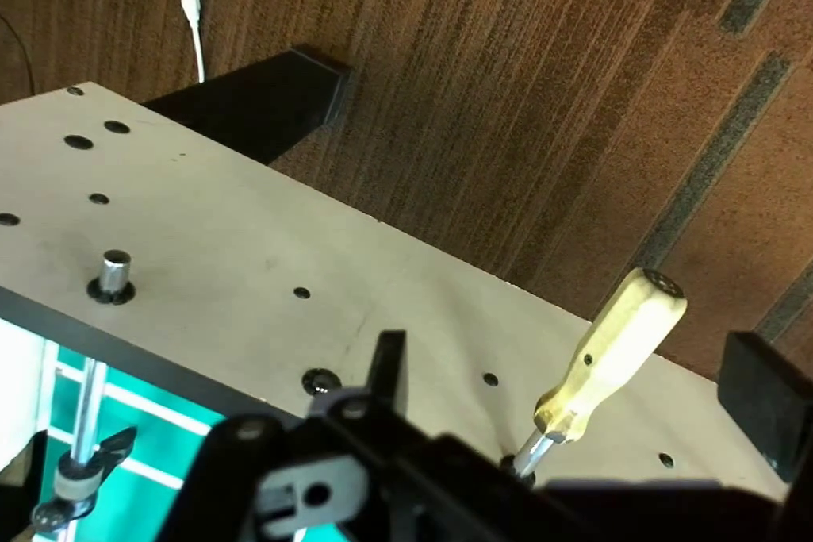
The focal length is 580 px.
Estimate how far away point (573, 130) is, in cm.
104.1
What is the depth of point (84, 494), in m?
0.484
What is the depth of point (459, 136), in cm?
107.6
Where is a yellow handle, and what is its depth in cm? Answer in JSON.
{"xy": [639, 316], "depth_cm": 32.5}
